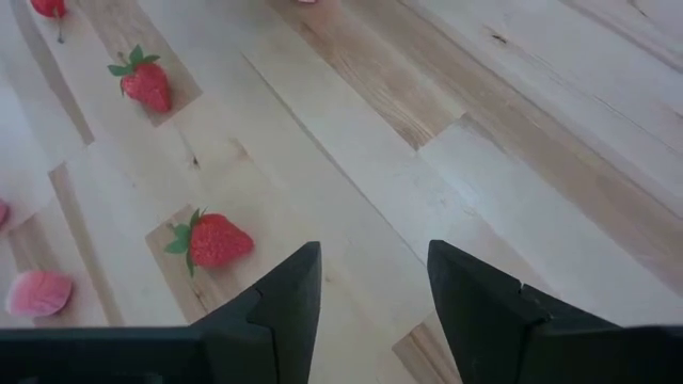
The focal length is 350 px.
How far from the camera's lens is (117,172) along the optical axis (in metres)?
0.257

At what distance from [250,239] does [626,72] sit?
0.262 meters

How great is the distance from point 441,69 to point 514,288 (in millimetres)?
204

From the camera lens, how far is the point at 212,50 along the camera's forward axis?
0.284m

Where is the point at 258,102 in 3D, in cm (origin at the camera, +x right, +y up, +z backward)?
(-6.4, 6.8, -25.8)

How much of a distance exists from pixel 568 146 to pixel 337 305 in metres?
0.168

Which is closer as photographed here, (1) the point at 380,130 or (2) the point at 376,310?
(2) the point at 376,310

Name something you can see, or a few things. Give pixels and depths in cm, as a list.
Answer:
- strawberry (209, 240): 19.9 cm

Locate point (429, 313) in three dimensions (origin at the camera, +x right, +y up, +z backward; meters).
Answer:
(0.047, -0.065, -0.190)

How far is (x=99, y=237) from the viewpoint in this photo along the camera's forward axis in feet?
0.788

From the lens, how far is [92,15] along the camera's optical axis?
12.77 inches

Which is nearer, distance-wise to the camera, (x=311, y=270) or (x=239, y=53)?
(x=311, y=270)

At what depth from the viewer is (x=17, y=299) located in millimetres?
210

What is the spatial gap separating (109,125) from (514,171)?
0.300 metres

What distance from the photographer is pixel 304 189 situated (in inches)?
8.96

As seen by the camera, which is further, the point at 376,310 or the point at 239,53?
the point at 239,53

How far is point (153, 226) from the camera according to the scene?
236mm

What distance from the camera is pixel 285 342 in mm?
65
